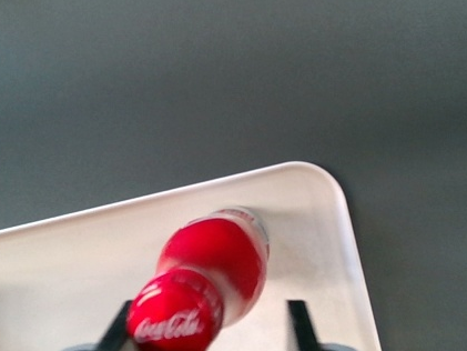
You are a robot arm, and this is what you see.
Is moving up or moving down in the wrist cam view what aims the gripper at the bottle at column 210, row 280? -> Up
So is the tray at column 44, row 273 left of the fingers, or right of them? -> Left
Could you work out how far sideways the hand has to go to line up with the bottle at column 210, row 280 in cm? -> Right by 0.1 cm
Along the tool's pointing axis, how far past the tip is the tray at column 44, row 273 in cm? -> 15.7 cm
